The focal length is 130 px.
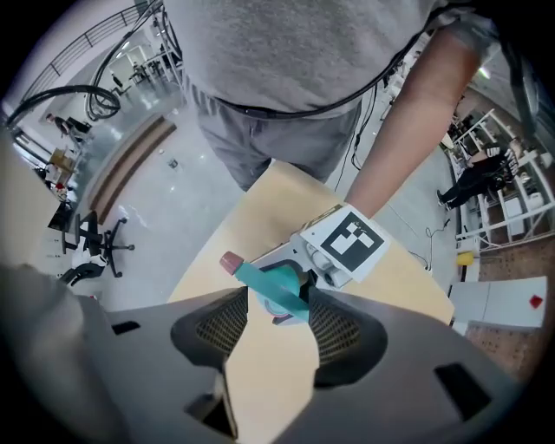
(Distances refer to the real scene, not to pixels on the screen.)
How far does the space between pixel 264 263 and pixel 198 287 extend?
0.979 feet

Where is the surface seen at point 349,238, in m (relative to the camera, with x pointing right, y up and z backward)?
(0.088, -0.013, -0.145)

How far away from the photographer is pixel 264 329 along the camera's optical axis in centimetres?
32.1

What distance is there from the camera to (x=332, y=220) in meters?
0.149

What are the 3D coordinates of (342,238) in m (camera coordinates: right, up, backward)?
(0.078, -0.014, -0.146)

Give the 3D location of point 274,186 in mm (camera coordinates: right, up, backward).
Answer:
(-6, 125, -400)

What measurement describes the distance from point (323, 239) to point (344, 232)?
0.027m

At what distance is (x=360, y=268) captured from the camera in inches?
5.54

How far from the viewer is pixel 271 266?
18.8 cm

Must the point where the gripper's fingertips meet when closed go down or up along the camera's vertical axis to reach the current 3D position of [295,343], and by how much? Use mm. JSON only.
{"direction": "down", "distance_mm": 292}

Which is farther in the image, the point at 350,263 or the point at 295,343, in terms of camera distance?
the point at 295,343

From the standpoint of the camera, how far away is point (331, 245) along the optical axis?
0.488ft

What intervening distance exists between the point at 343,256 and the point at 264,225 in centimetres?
26.5

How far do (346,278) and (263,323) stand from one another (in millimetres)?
300

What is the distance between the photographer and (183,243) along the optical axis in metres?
1.131

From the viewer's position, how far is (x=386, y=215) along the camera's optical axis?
139.4 cm

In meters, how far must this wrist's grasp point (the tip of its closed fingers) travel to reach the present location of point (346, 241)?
0.105

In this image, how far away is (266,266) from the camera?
0.624ft

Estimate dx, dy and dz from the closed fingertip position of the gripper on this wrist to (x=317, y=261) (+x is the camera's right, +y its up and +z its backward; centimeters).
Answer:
(5.9, 0.9, -5.3)

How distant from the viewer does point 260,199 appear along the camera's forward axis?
15.51 inches

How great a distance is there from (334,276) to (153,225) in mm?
1714

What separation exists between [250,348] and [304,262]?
0.366 metres
